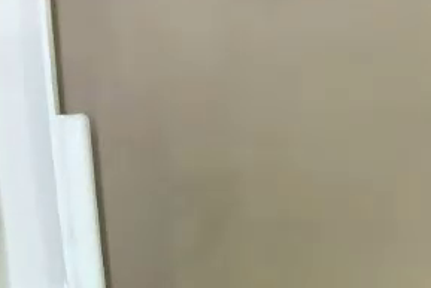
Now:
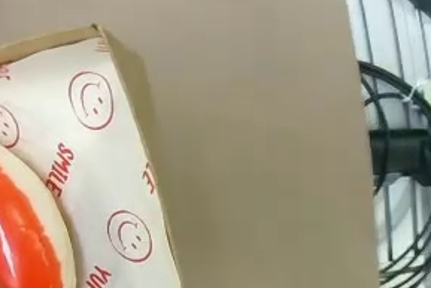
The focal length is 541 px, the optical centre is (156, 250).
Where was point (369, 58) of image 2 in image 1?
out of view
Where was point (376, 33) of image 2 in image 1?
out of view
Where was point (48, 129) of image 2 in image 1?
moved
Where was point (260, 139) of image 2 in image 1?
[423, 97]
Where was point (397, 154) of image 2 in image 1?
out of view
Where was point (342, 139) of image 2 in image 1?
out of view
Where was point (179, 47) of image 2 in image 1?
out of view
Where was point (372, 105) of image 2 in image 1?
out of view
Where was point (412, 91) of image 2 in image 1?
out of view
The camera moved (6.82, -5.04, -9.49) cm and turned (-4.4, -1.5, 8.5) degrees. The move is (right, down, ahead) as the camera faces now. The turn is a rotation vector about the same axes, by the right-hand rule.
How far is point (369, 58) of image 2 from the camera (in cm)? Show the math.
In image 1: out of view, so can't triangulate
Depth by eye ≈ 45.3 cm
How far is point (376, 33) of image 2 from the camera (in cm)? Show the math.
In image 1: out of view, so can't triangulate
Depth by eye ≈ 44.6 cm
